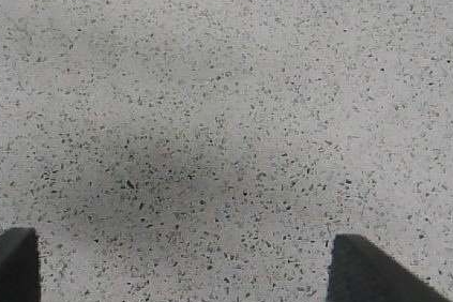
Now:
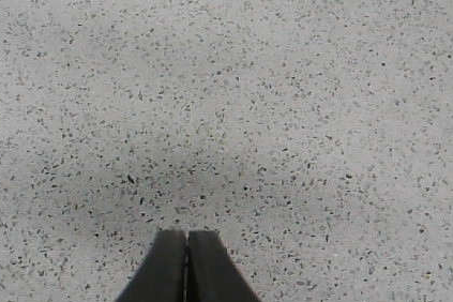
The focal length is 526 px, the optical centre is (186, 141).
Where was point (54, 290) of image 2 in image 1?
[53, 296]
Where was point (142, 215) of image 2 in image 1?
[142, 221]
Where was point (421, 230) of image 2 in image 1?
[421, 236]
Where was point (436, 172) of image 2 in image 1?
[435, 178]
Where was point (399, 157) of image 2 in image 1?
[399, 163]
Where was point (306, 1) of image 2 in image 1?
[306, 6]
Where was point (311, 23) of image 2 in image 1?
[310, 28]
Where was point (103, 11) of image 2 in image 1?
[102, 16]
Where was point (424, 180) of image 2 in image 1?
[424, 185]
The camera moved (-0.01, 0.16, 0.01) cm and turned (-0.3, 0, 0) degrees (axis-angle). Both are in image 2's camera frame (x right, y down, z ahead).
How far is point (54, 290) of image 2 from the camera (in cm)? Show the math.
Same point in image 1: (53, 296)
Lens distortion: small
Corrected for the turn = (53, 296) rotated by (0.3, 0, 0) degrees = (53, 293)
Shift in y = 293 - 290 = 3 px, too small to triangulate
Depth ≈ 26.4 cm
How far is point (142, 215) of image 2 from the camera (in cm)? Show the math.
Same point in image 1: (142, 221)
Lens distortion: small
Corrected for the turn = (142, 221) rotated by (0.3, 0, 0) degrees = (142, 218)
Shift in y = 218 - 215 = 3 px, too small to triangulate
Depth ≈ 27.8 cm
